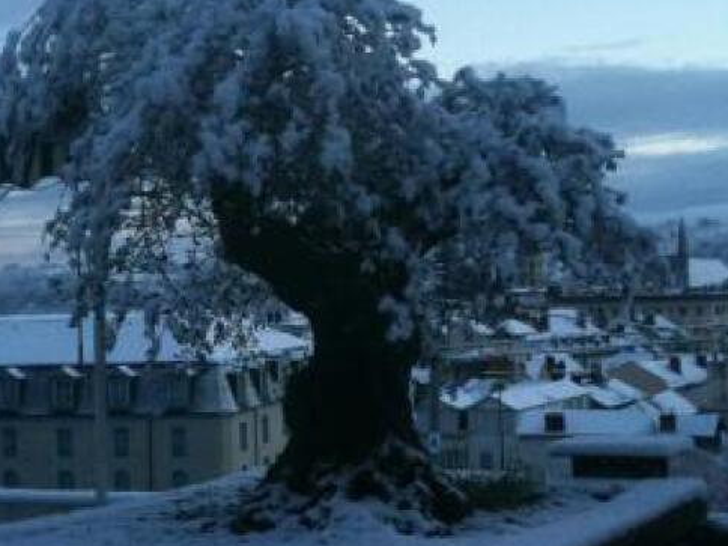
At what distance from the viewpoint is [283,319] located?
27.7ft

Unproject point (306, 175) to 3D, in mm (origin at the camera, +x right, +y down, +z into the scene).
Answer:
(-230, -388, 5448)

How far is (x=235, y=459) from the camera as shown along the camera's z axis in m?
26.5

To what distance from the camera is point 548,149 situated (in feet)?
19.0

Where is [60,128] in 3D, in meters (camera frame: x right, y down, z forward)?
(-1.45, -0.69, 6.54)

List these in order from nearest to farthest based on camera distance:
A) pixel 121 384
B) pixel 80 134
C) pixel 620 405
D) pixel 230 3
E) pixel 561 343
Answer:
1. pixel 230 3
2. pixel 80 134
3. pixel 121 384
4. pixel 620 405
5. pixel 561 343

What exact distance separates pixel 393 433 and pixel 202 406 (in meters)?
20.5

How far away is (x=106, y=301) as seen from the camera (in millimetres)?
6322

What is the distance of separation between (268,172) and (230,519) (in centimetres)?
171

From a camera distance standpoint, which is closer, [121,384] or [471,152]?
[471,152]

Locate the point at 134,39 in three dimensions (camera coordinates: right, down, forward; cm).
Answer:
(-98, -100, 588)

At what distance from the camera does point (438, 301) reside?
645 centimetres

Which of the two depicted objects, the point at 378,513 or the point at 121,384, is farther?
the point at 121,384

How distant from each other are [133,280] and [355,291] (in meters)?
1.30

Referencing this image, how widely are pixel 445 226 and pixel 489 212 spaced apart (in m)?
0.54

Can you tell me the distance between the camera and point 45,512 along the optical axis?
8688mm

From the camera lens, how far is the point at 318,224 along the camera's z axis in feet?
19.2

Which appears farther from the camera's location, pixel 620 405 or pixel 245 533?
pixel 620 405

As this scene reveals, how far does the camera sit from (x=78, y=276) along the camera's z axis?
579 centimetres

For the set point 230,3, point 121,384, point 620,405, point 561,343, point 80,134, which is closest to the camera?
point 230,3

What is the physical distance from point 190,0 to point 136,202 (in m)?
0.93

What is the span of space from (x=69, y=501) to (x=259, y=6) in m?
4.40

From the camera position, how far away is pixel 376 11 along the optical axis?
539 centimetres
